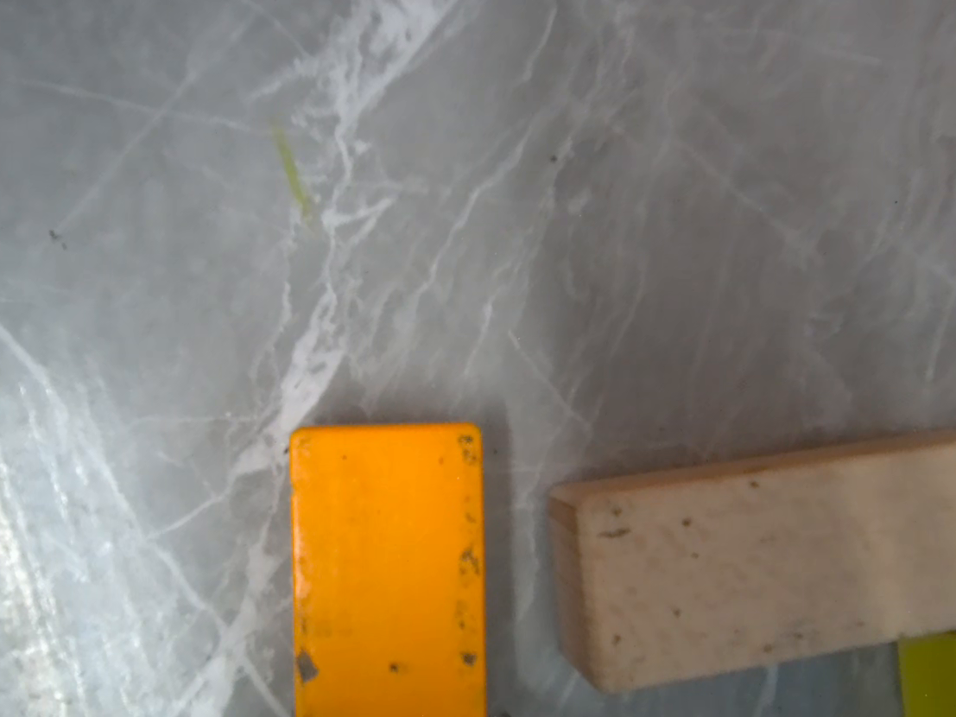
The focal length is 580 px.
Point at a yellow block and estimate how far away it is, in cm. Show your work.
Position in the image: (389, 485)
Endpoints: (295, 695), (485, 691)
Apparent size = √((485 − 295)² + (695 − 691)²) = 190 px
True size ≈ 2.8 cm
Depth = focal length × true size ÷ apparent size = 580 × 2.8 ÷ 190 = 8.5 cm
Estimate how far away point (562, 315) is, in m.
0.10
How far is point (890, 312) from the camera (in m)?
0.11
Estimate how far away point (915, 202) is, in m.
0.11
